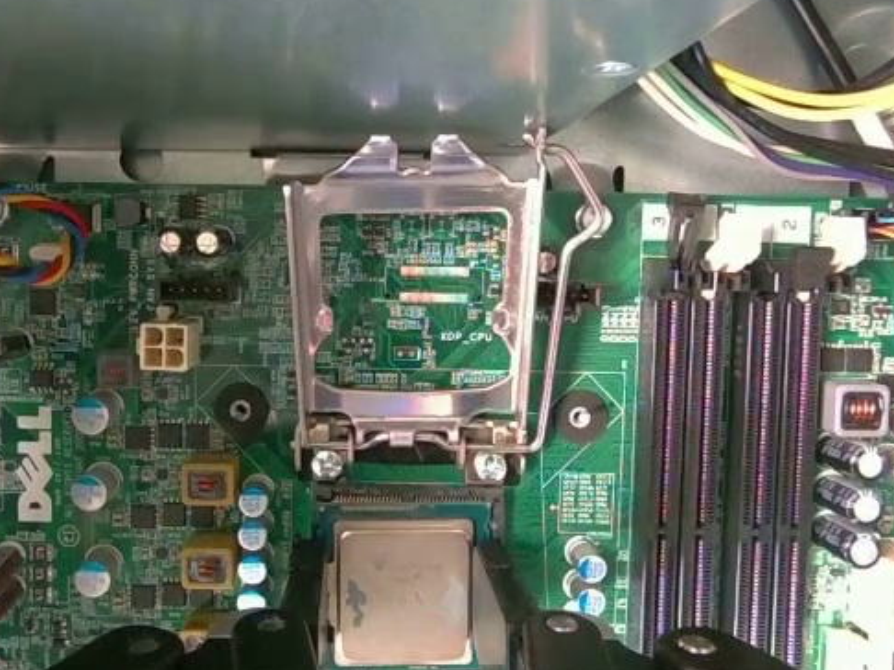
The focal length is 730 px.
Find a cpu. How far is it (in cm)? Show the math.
Pixel: (398, 586)
Edge pixels: (403, 519), (403, 665)
Size in the image = 665 - 519 = 146 px
Physical size ~ 3.3 cm
Depth = focal length * physical size / size in the image = 730 * 3.3 / 146 = 16.5 cm
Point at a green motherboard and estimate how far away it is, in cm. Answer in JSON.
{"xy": [142, 450], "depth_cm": 16.1}
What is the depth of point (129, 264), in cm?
16.0
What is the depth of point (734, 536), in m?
0.16
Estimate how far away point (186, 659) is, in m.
0.10
